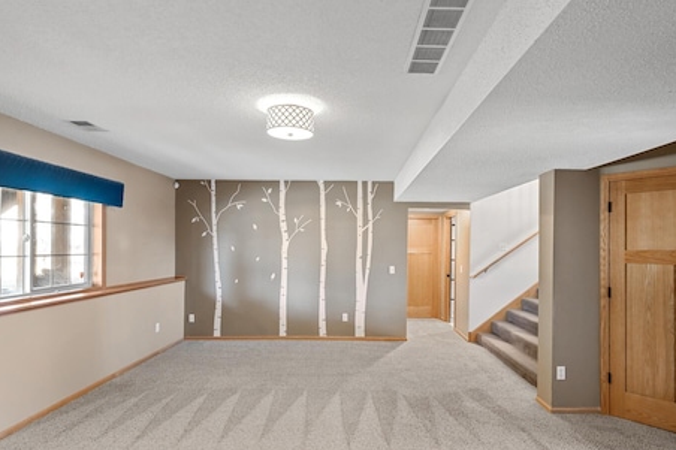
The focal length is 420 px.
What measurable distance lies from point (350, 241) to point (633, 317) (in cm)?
373

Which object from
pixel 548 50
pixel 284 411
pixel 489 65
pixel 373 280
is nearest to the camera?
pixel 548 50

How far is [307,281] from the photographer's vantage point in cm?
619

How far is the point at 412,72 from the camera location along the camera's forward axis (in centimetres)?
226

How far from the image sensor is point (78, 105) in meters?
3.01

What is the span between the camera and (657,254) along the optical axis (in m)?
3.16

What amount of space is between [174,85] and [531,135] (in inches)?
84.8

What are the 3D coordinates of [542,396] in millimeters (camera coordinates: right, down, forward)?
(1835, 1545, 3556)

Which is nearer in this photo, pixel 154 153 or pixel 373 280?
pixel 154 153

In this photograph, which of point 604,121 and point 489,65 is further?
point 604,121

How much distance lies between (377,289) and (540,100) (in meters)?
4.56

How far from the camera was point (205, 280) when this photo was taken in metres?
6.23

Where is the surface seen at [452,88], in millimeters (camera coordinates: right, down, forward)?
(674, -788, 2438)

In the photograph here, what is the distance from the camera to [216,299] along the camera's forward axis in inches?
244

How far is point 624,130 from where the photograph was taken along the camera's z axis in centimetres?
232

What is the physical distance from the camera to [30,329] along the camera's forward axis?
333 centimetres

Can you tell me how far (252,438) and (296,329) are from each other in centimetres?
321

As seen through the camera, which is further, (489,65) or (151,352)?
(151,352)

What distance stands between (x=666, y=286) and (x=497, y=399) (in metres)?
1.68

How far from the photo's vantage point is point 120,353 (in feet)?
14.8

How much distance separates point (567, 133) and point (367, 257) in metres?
4.03

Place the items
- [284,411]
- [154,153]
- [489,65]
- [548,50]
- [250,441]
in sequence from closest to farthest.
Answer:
[548,50]
[489,65]
[250,441]
[284,411]
[154,153]

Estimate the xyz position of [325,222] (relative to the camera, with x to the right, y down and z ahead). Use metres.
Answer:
(-0.17, -0.03, 6.22)
